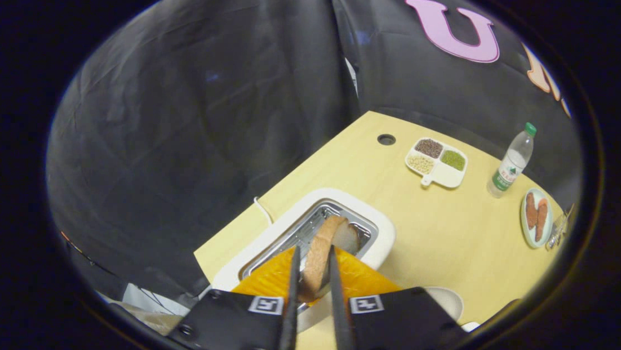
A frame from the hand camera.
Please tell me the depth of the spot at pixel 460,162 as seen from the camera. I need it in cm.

35.2

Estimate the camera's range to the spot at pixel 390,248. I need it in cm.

13.9

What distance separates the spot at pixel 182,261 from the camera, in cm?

63.1

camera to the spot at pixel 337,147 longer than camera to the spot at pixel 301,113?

no

